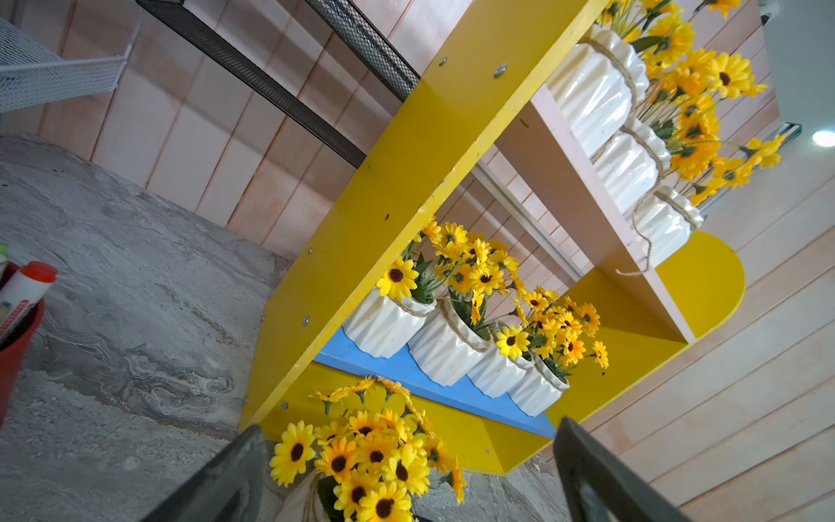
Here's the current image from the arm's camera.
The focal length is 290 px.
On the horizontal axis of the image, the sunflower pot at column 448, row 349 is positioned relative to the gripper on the right.
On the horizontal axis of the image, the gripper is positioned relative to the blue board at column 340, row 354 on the right.
